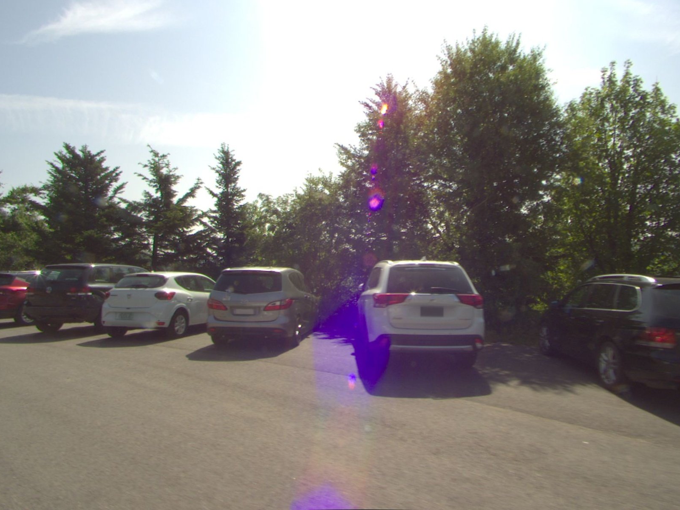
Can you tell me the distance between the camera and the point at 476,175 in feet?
35.5

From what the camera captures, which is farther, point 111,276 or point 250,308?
point 111,276

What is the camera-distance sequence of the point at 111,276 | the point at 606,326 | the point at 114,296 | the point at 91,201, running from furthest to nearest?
the point at 91,201 > the point at 111,276 > the point at 114,296 > the point at 606,326

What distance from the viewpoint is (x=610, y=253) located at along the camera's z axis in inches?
523

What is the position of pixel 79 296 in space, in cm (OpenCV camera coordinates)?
(-608, 94, 1005)

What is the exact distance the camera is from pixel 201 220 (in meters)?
24.3

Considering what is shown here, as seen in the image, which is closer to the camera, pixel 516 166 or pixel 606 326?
pixel 606 326

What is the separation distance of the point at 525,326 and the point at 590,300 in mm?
4495

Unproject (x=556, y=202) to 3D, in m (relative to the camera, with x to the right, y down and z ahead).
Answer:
(6.59, -1.52, 12.41)

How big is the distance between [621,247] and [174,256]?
20763mm

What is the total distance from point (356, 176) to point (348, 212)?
1888 mm

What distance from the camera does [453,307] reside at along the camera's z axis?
5870mm

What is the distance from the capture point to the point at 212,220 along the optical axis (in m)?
24.5

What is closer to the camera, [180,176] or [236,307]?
[236,307]

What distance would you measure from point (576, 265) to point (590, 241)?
14.8 ft

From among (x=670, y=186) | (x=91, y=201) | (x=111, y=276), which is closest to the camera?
(x=111, y=276)

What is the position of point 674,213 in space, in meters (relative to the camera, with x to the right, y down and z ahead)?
(9.73, -1.15, 11.73)

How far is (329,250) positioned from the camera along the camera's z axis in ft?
53.8

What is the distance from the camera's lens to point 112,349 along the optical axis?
26.6 ft

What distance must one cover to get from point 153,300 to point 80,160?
1622 cm

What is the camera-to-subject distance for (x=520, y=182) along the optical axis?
13.0 metres

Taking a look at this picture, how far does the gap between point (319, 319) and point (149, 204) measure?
1616 centimetres

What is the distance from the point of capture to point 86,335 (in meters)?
10.0
